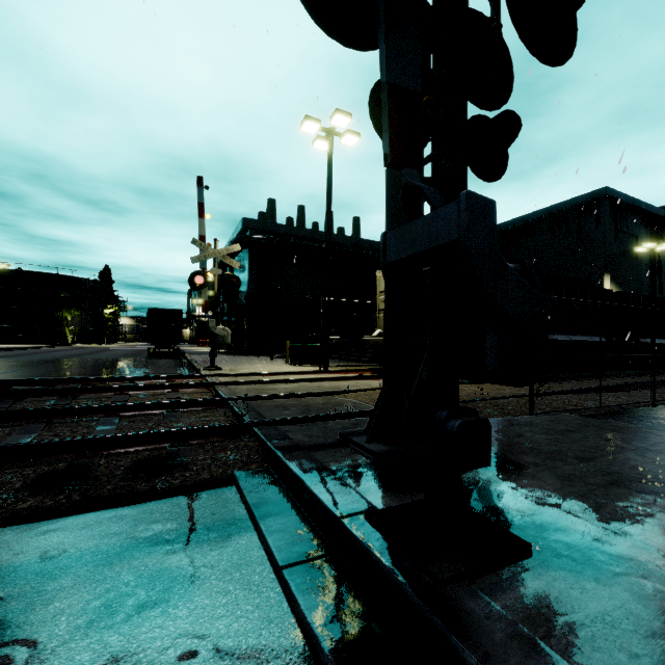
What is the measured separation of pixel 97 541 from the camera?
2.37 meters

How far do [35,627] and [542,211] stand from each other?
1697 inches

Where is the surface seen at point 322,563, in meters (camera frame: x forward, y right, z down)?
(2.08, -0.06, 1.44)

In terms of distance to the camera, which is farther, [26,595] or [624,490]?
[624,490]

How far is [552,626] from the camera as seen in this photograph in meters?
1.42

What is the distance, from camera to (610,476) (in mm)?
3072

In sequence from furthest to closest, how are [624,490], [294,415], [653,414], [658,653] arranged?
[653,414], [294,415], [624,490], [658,653]

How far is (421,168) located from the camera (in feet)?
6.50

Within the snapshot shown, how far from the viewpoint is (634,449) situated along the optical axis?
390 cm

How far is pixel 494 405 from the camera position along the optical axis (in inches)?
240

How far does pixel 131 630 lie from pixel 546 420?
18.9ft

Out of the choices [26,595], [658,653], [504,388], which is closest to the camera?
[658,653]

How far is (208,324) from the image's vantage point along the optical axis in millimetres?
12820

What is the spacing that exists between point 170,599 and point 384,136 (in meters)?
2.89

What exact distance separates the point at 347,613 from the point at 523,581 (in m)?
0.91

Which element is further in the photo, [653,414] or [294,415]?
[653,414]

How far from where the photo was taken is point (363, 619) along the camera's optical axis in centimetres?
166

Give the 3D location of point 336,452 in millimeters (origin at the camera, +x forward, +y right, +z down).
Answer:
(3592, 39, 1296)

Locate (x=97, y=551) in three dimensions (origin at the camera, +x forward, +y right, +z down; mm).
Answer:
(2270, -1606, 1493)

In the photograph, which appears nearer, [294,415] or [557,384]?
[294,415]

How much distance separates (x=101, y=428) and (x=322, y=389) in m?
4.71

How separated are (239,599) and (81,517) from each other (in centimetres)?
171
